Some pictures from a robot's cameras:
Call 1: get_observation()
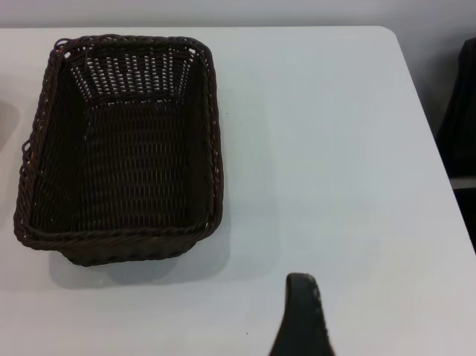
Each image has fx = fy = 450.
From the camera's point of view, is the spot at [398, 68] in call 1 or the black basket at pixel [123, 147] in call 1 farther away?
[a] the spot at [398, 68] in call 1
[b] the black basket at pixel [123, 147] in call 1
[a]
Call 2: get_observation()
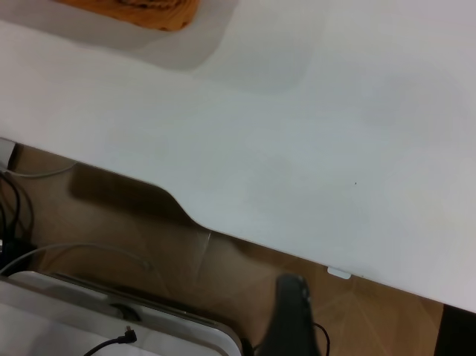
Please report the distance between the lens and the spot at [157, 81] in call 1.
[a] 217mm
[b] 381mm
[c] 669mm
[c]
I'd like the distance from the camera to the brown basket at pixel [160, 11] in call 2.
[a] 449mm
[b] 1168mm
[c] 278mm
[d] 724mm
[a]
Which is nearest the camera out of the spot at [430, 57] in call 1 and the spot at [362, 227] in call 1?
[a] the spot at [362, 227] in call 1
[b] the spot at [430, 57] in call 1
[a]
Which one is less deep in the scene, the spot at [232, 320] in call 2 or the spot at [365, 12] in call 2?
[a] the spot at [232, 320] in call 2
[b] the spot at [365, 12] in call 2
[b]
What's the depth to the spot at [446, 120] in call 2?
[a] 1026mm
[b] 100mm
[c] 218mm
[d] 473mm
[d]
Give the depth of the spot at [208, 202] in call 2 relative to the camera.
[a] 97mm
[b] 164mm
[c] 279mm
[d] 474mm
[d]
